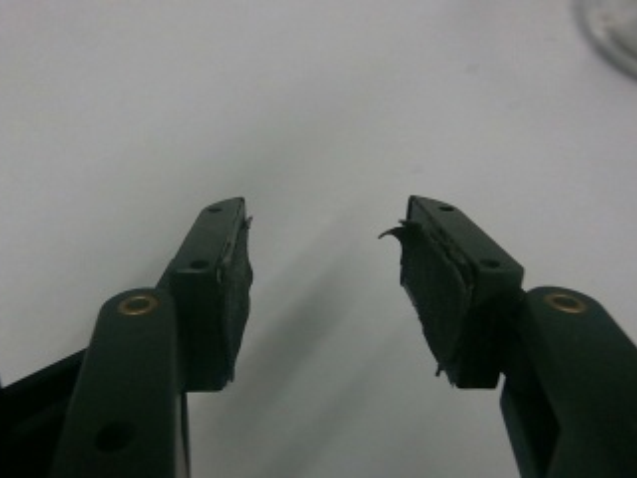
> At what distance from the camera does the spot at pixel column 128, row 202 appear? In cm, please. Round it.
Maybe 14 centimetres.
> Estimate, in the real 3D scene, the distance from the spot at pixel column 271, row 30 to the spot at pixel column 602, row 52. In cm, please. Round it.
My estimate is 15 centimetres.
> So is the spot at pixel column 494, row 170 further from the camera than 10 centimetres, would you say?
yep
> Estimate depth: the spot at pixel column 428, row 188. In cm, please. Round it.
16 centimetres or so.
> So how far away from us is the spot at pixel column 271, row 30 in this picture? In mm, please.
Its depth is about 179 millimetres.
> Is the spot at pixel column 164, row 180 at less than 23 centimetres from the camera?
yep
